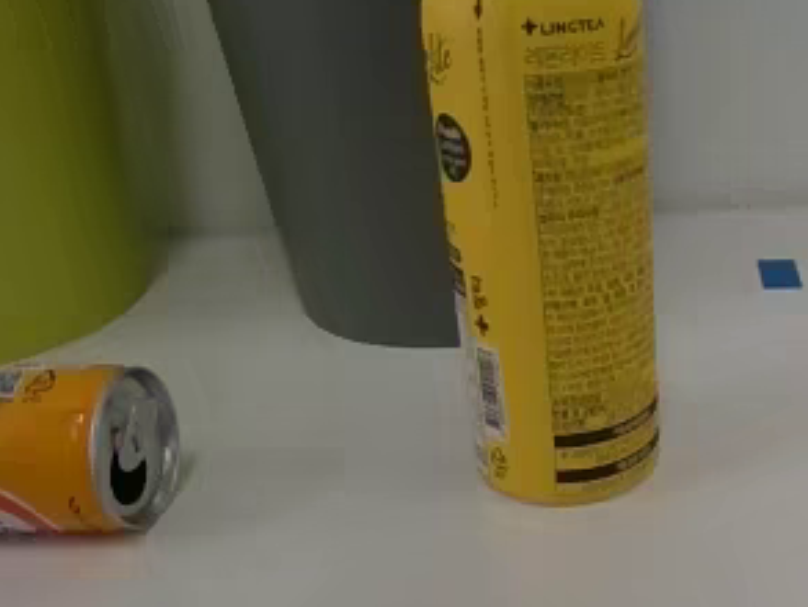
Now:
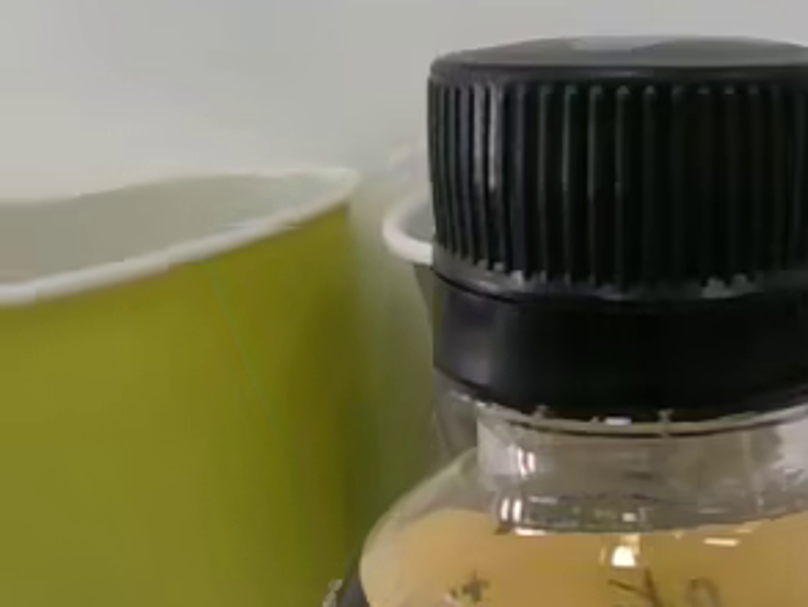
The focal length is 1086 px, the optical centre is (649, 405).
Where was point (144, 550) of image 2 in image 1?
out of view
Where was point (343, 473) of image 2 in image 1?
[86, 28]
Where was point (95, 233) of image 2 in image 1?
out of view
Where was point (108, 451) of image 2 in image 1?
out of view
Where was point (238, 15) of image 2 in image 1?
out of view
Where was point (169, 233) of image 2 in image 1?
out of view
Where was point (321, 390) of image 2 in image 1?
out of view
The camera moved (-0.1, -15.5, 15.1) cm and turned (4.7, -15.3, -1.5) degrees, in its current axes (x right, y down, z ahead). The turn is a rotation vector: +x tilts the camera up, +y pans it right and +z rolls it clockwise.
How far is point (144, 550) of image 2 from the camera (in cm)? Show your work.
Match in image 1: out of view, so can't triangulate
Depth ≈ 32.5 cm
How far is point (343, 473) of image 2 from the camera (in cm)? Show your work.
Match in image 1: (86, 28)
Lens distortion: small
Corrected for the turn = (86, 28) rotated by (-4.7, 15.3, 1.5) degrees = (432, 145)
Parallax in y = 145 − 473 = -328 px
Pixels from centre = 145 − 405 = -260 px
Depth = (focal length × move down − pixels from centre × move ahead) / parallax = (1086 × (-15.5) − (-260) × 15.1) / (-328) = (-16833 − (-3926)) / (-328) = -12907 / (-328) = 39.4 cm
